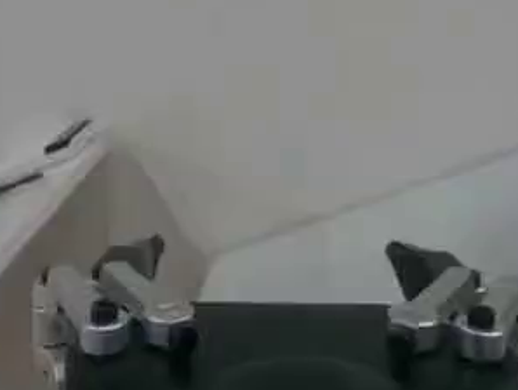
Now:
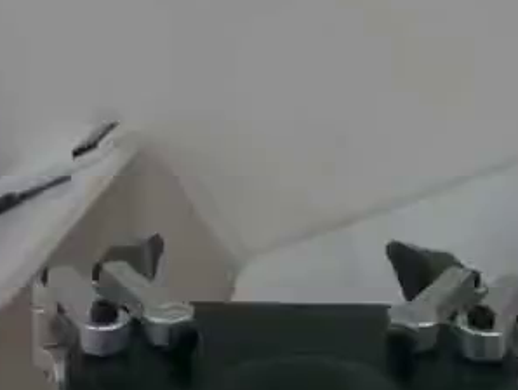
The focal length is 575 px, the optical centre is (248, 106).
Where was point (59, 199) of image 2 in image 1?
[31, 196]
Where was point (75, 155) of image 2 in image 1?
[48, 152]
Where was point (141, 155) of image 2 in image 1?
[112, 154]
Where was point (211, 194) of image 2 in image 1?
[182, 192]
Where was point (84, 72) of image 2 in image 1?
[58, 69]
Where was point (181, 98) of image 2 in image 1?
[154, 97]
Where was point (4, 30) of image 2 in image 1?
out of view
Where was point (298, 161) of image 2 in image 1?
[268, 161]
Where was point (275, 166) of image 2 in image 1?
[246, 166]
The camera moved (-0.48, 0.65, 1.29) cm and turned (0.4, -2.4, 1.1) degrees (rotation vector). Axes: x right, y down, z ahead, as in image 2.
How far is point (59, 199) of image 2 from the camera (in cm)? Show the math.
In image 1: (31, 196)
Lens distortion: small
Without the rotation = (31, 196) rotated by (-0.4, 2.4, -1.1) degrees = (60, 203)
Disparity in y = 203 - 199 = 4 px, too small to triangulate
Estimated depth ≈ 56.1 cm
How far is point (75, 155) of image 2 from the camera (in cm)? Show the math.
In image 1: (48, 152)
Lens distortion: small
Without the rotation = (48, 152) rotated by (-0.4, 2.4, -1.1) degrees = (75, 159)
Disparity in y = 159 - 155 = 4 px, too small to triangulate
Estimated depth ≈ 65.6 cm
